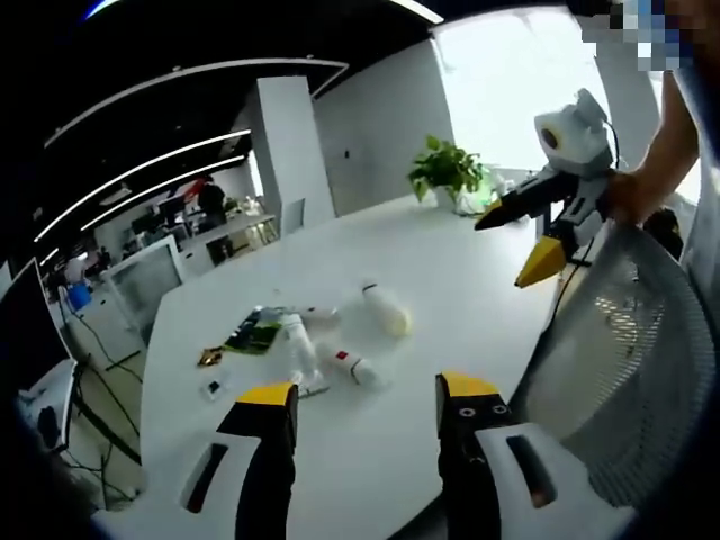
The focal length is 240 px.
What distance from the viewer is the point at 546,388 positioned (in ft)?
0.675

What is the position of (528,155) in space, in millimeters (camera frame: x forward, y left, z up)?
(1692, -1565, 1091)

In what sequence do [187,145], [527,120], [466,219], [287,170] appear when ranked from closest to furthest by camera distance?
[466,219] < [527,120] < [287,170] < [187,145]

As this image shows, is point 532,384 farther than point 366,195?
No

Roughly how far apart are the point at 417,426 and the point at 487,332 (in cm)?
19.2

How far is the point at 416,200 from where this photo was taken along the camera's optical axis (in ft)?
4.822

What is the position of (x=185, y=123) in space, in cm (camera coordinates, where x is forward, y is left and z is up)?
(254.3, 299.5, 244.7)

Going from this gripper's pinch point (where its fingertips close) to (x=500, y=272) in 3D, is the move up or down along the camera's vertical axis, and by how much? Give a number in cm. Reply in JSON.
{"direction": "up", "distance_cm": 4.4}

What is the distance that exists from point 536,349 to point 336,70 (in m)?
3.893

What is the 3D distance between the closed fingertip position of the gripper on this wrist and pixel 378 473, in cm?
17.0

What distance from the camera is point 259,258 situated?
964 millimetres

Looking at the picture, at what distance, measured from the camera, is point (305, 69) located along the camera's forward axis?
2.384 meters

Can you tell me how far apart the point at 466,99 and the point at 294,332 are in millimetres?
2670

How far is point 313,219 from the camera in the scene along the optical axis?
3084 millimetres

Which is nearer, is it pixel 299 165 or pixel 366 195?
pixel 299 165

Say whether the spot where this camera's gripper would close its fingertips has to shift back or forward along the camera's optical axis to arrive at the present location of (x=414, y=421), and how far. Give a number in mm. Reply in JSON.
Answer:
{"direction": "forward", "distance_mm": 109}

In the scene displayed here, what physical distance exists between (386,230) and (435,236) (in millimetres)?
241

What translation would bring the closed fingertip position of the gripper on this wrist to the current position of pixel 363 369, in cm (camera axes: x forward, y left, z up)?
(16.9, -0.2, -8.0)

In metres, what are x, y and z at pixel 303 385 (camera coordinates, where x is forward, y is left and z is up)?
(0.315, 0.091, -0.170)

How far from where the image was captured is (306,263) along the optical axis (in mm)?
778

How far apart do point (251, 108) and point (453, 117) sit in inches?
100.13

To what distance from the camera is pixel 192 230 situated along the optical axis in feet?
11.147

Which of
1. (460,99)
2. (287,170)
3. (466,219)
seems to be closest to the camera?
(466,219)

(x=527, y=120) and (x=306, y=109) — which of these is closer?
(x=527, y=120)

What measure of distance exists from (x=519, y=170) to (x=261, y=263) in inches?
88.59

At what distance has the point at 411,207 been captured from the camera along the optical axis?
1286 millimetres

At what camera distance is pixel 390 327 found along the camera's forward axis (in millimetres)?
379
